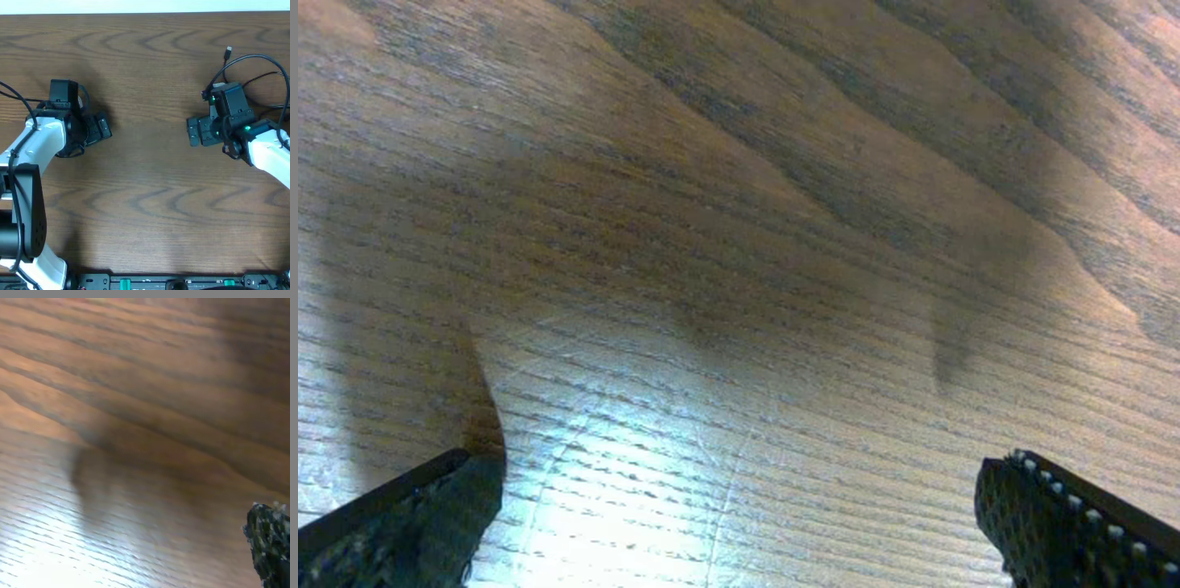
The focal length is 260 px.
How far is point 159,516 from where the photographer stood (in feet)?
0.475

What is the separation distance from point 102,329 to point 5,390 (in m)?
0.070

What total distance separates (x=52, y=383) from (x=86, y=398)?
0.023m

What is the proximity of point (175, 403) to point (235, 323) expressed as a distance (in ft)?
0.185

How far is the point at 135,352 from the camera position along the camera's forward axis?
0.153 metres

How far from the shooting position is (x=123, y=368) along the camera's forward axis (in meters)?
0.152

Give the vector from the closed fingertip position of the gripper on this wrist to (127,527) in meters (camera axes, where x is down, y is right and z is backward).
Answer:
(0.012, 0.004, -0.050)

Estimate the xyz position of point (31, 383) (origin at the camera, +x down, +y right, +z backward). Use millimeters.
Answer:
(-37, -69, -151)

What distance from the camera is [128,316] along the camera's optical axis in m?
0.155

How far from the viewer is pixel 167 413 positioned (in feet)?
0.491

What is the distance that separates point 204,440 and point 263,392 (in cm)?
4.2

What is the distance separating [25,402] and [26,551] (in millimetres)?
87

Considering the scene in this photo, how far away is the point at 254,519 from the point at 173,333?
0.357ft

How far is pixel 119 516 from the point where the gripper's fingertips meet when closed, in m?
0.051

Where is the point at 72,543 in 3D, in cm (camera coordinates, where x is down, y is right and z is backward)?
(5.6, -4.1, -14.3)

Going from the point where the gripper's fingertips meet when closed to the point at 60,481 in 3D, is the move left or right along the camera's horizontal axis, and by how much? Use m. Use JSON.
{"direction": "left", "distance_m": 0.035}

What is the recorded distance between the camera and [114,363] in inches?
5.98

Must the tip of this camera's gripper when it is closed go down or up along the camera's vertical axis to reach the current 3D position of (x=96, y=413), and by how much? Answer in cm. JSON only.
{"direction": "up", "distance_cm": 5.1}

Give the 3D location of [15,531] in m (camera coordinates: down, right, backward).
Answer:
(0.051, -0.075, -0.143)

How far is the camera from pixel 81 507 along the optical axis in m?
0.145

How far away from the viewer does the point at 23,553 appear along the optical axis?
142 mm

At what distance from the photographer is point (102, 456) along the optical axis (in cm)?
14.7
